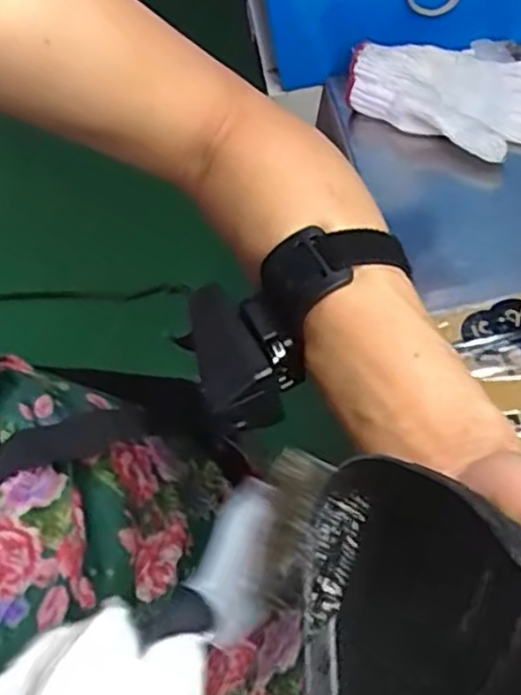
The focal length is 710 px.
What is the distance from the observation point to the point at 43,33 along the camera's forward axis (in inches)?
10.05

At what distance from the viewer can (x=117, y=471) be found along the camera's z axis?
0.418 metres

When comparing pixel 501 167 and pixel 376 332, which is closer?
pixel 376 332

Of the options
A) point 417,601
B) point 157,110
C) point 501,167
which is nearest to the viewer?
point 417,601

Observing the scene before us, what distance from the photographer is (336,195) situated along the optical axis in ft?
1.047

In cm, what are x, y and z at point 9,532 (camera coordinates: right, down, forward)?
(-10.2, 7.3, 33.4)

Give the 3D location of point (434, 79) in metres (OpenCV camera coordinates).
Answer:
(0.141, -0.219, 0.541)

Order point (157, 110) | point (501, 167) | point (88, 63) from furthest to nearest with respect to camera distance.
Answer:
point (501, 167) > point (157, 110) > point (88, 63)

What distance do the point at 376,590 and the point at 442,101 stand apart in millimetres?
409

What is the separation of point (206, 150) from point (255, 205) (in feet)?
0.145

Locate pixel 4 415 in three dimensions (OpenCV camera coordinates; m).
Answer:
(-0.122, 0.029, 0.380)

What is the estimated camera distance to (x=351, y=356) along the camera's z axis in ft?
0.948

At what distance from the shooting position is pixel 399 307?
11.35 inches

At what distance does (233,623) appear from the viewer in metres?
0.236

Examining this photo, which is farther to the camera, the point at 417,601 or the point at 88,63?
the point at 88,63

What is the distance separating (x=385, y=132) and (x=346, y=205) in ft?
0.891

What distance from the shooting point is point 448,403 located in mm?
264

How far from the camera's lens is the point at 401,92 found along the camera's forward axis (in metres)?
0.528

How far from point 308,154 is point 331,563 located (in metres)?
0.181

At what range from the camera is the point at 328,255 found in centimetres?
30.2

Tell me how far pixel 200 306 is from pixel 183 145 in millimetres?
77

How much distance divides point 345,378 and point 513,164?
1.061 ft

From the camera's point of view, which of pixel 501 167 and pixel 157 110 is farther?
pixel 501 167
